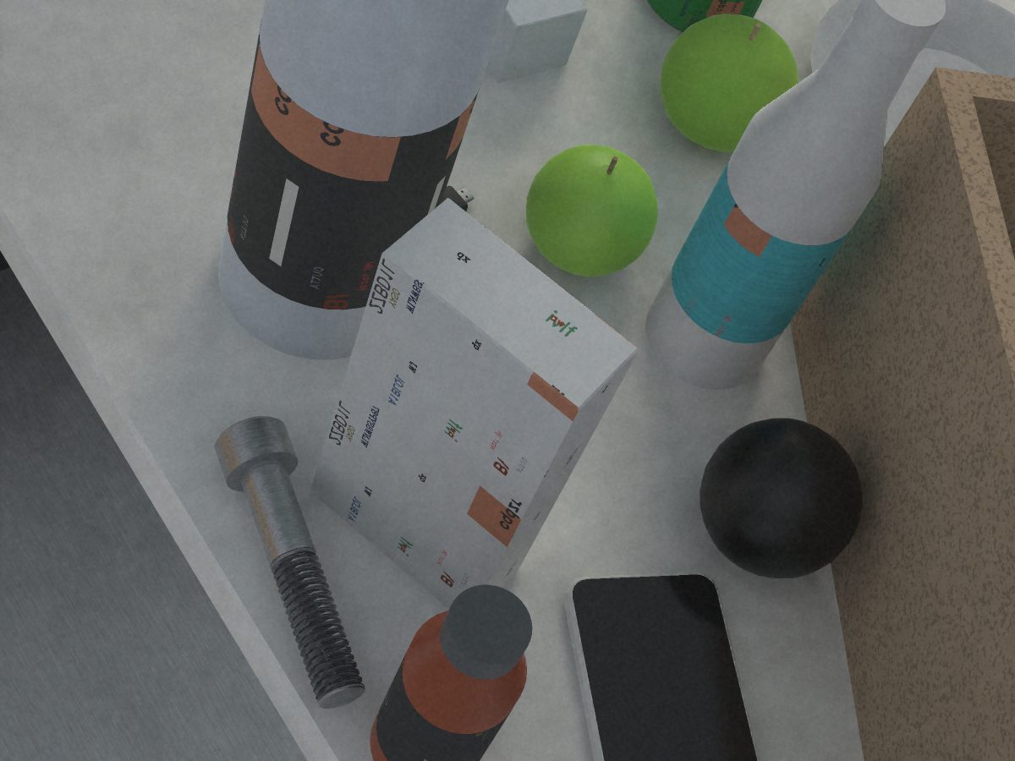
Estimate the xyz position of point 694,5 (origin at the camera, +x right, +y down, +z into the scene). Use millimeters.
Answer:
(99, -200, 928)

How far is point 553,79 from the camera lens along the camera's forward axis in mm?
907

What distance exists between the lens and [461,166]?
2.822ft

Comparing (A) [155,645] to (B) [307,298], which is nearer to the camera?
(B) [307,298]

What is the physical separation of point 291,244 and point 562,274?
0.17m

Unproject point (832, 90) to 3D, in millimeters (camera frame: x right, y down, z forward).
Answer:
(127, -113, 681)

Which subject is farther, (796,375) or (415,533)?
(796,375)

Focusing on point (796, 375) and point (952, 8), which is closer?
point (796, 375)

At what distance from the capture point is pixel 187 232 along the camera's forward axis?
800mm

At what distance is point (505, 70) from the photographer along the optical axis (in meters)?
0.89

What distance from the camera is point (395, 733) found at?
0.65 metres

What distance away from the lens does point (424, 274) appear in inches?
23.64

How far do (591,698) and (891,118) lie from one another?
1.306 ft

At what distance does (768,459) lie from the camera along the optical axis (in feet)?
2.39

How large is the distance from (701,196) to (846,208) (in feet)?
0.59

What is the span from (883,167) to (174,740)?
2.985ft

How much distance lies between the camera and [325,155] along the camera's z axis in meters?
0.67
